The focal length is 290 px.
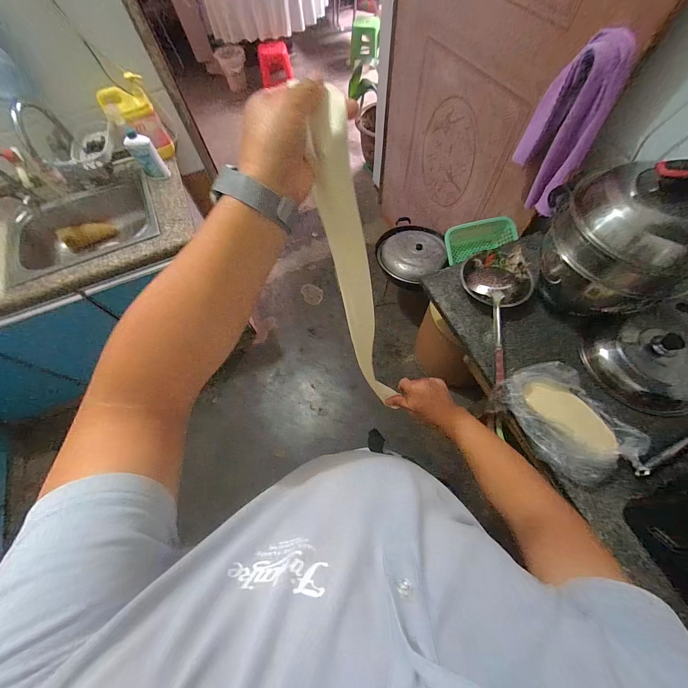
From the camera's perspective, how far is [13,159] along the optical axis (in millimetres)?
840

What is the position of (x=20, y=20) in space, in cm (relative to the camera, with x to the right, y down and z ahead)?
(-82.7, -82.7, 75.5)

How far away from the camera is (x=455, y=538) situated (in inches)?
10.48

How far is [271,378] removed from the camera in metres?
1.543

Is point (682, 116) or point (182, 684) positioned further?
point (682, 116)

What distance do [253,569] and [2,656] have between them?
0.394ft

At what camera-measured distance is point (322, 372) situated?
1.546 m

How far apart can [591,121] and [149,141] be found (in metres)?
1.259

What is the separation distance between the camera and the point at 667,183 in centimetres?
57.4

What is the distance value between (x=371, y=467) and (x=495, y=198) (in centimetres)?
111.5

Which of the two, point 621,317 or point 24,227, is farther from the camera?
point 24,227

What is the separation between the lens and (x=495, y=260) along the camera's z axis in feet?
2.889

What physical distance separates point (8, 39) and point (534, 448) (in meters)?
1.674

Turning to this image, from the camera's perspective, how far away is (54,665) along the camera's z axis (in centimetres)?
13.5

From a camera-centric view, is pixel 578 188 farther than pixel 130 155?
No

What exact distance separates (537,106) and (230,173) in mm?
925

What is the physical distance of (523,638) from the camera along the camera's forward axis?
0.178 m

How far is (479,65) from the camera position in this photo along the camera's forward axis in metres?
0.905

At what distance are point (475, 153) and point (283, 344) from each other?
3.974 ft

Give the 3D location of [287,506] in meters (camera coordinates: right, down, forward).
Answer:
(-0.055, 0.158, 0.288)

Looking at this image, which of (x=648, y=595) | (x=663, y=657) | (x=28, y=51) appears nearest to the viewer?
(x=663, y=657)

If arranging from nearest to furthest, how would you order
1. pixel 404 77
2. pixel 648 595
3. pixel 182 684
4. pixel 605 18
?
pixel 182 684, pixel 648 595, pixel 605 18, pixel 404 77

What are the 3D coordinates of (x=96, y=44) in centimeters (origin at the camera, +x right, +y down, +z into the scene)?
(-71.1, -86.1, 84.8)
